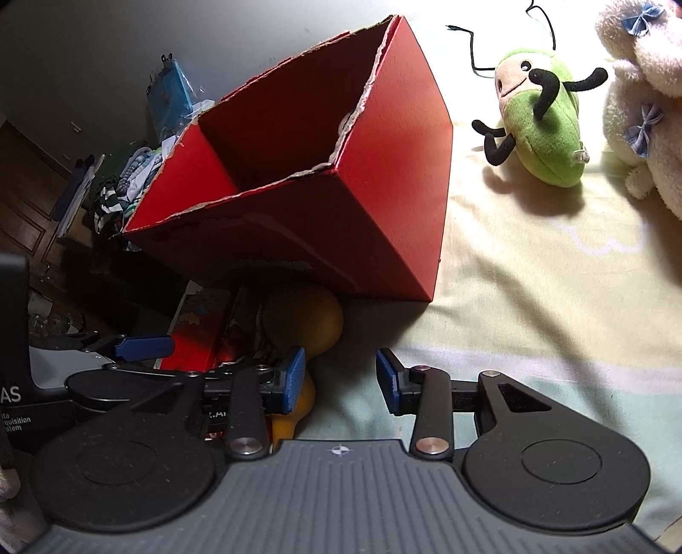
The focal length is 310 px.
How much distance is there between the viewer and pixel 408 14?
483 millimetres

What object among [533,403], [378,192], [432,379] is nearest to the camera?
[533,403]

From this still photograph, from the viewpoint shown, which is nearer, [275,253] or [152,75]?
[275,253]

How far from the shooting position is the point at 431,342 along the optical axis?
0.201 metres

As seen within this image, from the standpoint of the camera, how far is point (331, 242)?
175mm

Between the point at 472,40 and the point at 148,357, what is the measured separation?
1.847 feet

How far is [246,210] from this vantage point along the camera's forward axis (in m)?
0.165

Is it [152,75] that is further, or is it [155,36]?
[152,75]

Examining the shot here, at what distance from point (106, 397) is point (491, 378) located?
14.8 cm

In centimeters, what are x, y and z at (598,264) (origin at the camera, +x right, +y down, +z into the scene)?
(16.8, -0.7, 15.8)

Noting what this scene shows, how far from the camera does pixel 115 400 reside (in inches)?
3.94

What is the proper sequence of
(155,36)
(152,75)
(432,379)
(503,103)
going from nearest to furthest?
(432,379) → (503,103) → (155,36) → (152,75)

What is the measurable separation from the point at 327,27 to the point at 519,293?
0.710m

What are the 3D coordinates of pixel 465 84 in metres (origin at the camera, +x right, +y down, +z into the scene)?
(0.149, -0.228, 0.311)

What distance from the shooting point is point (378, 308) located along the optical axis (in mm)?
235

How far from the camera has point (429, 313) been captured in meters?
0.212

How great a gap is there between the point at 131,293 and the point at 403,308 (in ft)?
4.541

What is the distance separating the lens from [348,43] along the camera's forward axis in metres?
0.228

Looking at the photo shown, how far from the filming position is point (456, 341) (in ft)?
0.631

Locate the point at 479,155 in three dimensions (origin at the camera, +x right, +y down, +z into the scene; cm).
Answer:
(12.4, -10.7, 25.2)

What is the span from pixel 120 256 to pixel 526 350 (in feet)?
4.569

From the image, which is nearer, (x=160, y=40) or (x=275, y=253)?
(x=275, y=253)

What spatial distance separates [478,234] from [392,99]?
0.380ft
